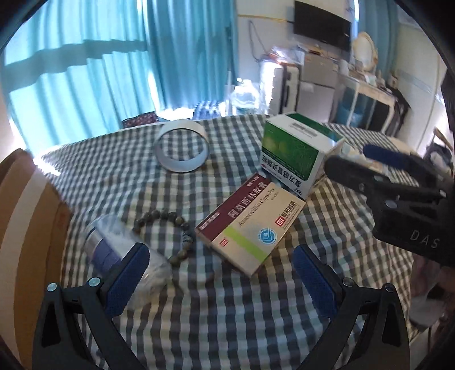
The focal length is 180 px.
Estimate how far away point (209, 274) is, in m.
0.165
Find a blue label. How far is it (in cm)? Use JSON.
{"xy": [266, 235], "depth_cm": 15.8}
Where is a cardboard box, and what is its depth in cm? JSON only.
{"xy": [297, 144], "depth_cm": 17.8}
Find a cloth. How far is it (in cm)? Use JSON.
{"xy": [213, 318], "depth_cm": 13.9}
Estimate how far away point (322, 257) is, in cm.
16.5
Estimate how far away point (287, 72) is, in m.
1.112
